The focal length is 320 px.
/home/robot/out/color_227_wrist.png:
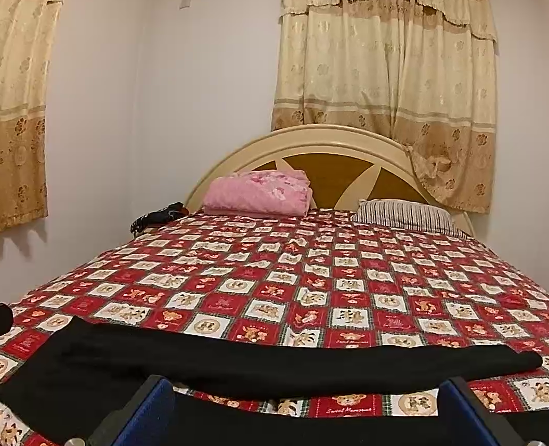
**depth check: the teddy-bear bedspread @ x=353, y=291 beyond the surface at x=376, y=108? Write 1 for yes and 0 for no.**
0

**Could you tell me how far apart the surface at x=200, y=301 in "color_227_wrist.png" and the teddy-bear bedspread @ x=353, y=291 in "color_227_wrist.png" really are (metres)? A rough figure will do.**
0.4 m

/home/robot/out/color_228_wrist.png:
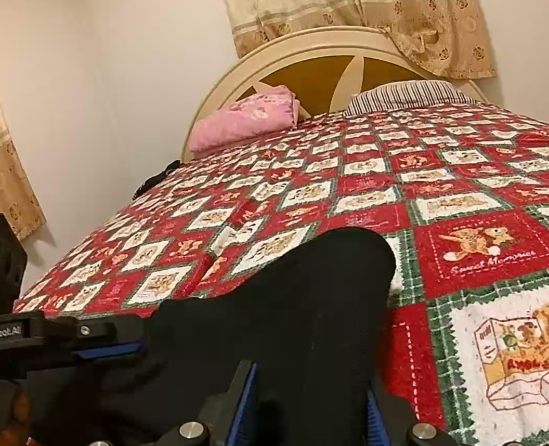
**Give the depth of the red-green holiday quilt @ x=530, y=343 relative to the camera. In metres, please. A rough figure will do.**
0.1 m

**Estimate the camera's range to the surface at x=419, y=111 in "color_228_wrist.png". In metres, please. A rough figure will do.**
1.2 m

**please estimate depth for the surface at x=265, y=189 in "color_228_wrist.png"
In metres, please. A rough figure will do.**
0.6 m

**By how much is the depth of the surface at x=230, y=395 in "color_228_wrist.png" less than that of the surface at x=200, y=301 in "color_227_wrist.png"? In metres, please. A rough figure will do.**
0.6 m

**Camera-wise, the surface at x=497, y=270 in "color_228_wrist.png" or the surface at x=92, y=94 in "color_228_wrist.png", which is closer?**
the surface at x=497, y=270 in "color_228_wrist.png"

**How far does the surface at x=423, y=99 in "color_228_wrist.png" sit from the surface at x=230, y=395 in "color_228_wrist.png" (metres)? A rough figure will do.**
1.6 m

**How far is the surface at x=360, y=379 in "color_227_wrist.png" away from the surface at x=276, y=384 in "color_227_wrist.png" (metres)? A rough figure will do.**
0.1 m

